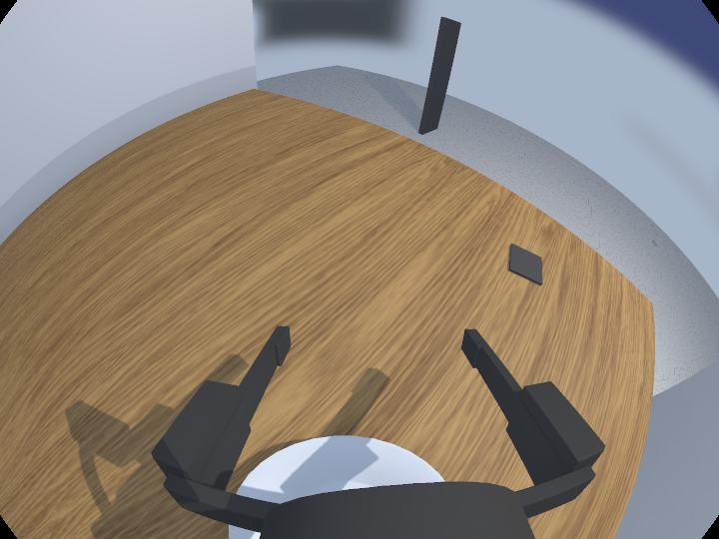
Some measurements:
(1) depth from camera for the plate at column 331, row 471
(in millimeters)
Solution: 142 mm
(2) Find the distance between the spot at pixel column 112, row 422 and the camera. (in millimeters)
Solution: 135 mm
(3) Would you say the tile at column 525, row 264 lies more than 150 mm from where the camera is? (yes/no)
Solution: yes
